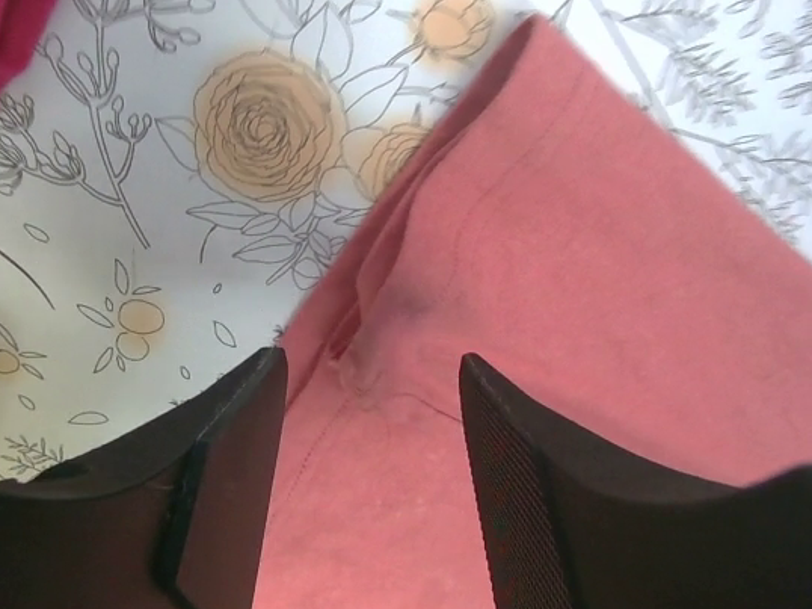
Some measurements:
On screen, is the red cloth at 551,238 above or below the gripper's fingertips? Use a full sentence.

The red cloth at 551,238 appears above the gripper's fingertips in the picture.

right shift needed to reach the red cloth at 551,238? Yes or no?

yes

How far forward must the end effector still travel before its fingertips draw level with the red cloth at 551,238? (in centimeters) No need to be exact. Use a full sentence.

The forward distance from the fingertips along the gripper's axis to the red cloth at 551,238 is 5 centimeters.

